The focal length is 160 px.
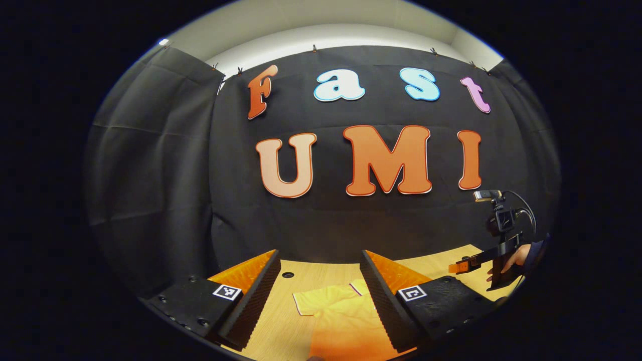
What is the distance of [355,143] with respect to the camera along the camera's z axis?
25.08 inches

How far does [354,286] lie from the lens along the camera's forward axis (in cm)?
49.0

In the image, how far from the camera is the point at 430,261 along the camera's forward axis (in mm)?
522

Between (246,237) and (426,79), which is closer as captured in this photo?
(426,79)

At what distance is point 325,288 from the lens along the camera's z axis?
504mm

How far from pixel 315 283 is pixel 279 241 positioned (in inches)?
12.26

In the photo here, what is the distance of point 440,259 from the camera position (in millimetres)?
500

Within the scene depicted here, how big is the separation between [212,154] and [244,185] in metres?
0.287

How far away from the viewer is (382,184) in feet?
2.041

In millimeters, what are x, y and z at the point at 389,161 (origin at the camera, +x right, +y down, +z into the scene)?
(287, -96, 608)

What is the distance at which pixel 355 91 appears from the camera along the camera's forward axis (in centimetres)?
61.4

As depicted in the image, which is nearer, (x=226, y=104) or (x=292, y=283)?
(x=292, y=283)

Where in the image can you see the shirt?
(331, 308)

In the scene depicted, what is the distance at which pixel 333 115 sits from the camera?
2.156ft

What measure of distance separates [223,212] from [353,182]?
0.686m

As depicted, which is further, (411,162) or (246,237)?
(246,237)

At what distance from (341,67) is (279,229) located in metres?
0.991

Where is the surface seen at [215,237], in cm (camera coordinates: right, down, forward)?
(-56.1, 34.2, 68.2)
